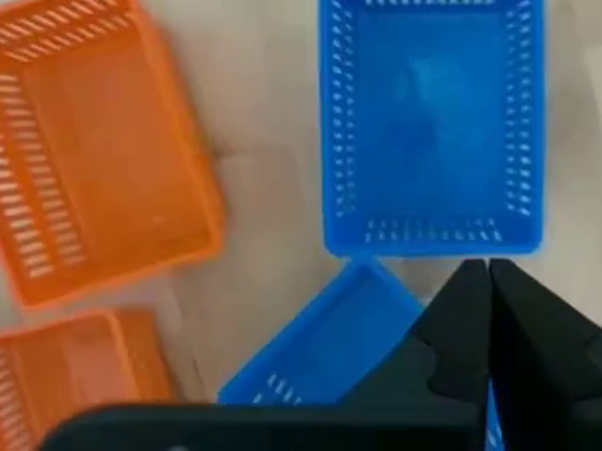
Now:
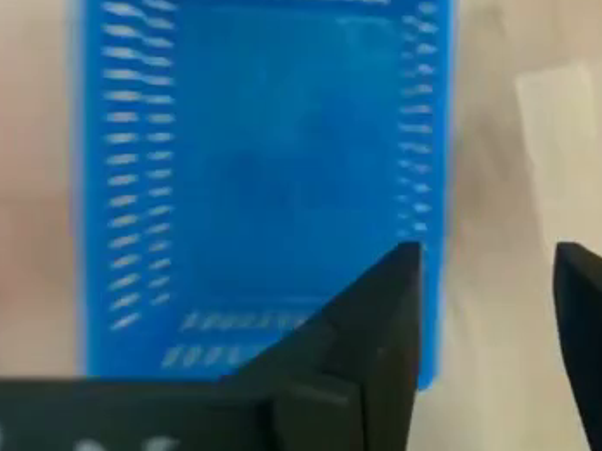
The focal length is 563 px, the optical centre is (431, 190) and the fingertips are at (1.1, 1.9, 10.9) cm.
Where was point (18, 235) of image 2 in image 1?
[260, 172]
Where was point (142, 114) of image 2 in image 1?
[343, 96]
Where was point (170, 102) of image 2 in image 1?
[354, 86]
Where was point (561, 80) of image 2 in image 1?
out of view
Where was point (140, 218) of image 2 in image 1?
[344, 163]
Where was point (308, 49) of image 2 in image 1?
[442, 41]
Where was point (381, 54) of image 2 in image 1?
[491, 41]
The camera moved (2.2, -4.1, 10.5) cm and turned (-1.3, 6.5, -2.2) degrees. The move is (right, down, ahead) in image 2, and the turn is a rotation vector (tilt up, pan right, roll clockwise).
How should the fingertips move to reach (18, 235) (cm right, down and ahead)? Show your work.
In image 1: (260, 172)
Lens distortion: small
Without the rotation = (260, 172) rotated by (1.3, -6.5, 2.2) degrees = (188, 150)
Disparity in x = 188 - 18 = 170 px
Pixels from centre = 188 - 431 = -243 px
Depth = (focal length * move right - pixels from centre * move ahead) / disparity = (563 * 2.2 - (-243) * 10.5) / 170 = (1238.6 - (-2551.5)) / 170 = 3790.1 / 170 = 22.3 cm
Right of the camera: about -16.6 cm
Down from the camera: about 1.8 cm
From the fingertips = (right, down, depth) - fingertips = (-16.6, 1.8, 22.3) - (1.1, 1.9, 10.9) = (-17.7, -0.1, 11.4) cm
Would the fingertips close on that exact spot? no
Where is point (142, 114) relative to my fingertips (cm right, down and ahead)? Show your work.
In image 1: (343, 96)
Lens distortion: small
Without the rotation = (343, 96) rotated by (1.3, -6.5, 2.2) degrees = (280, 76)
Disparity in x = 280 - 142 = 138 px
Pixels from centre = 280 - 431 = -151 px
Depth = (focal length * move right - pixels from centre * move ahead) / disparity = (563 * 2.2 - (-151) * 10.5) / 138 = (1238.6 - (-1585.5)) / 138 = 2824.1 / 138 = 20.5 cm
Right of the camera = (x - centre x) * depth / focal length = (142 - 431) * 20.5 / 563 = -10.5 cm
Down from the camera = (y - centre y) * depth / focal length = (114 - 190) * 20.5 / 563 = -2.8 cm
From the fingertips = (right, down, depth) - fingertips = (-10.5, -2.8, 20.5) - (1.1, 1.9, 10.9) = (-11.6, -4.7, 9.6) cm
Would the fingertips close on that exact spot? no
